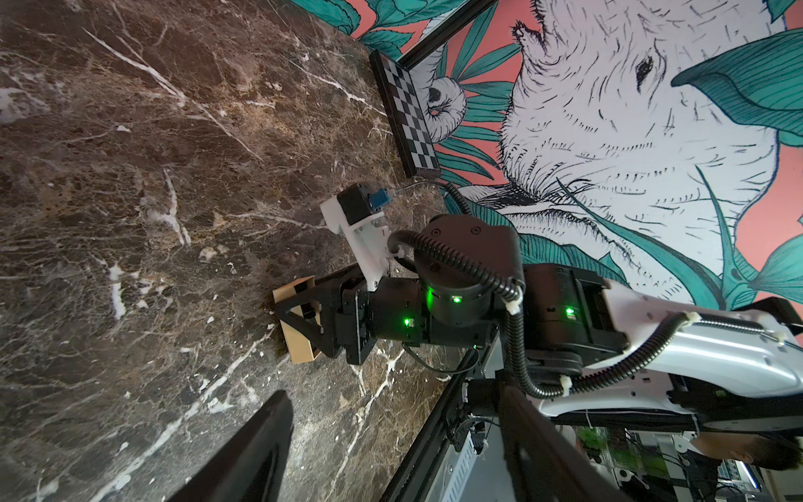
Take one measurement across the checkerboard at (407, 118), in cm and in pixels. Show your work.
Actual span: about 28.1 cm
Edges: (389, 58), (426, 178)
Span in the image = sqrt((426 - 389)^2 + (178 - 58)^2) = 126 px
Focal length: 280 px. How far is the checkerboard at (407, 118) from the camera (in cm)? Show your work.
Depth = focal length * actual span / span in the image = 280 * 28.1 / 126 = 62.4 cm
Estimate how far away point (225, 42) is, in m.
0.36
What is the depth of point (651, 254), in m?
0.62
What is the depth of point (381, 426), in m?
0.39
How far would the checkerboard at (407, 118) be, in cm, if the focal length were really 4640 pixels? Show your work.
Depth = focal length * actual span / span in the image = 4640 * 28.1 / 126 = 1034.8 cm
